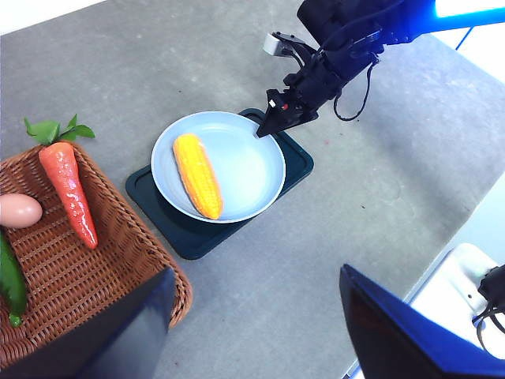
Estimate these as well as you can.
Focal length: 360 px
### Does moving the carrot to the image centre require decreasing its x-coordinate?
No

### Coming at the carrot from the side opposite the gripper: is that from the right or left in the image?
Left

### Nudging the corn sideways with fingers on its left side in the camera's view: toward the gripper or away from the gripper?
Toward the gripper

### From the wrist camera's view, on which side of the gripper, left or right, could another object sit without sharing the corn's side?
Right

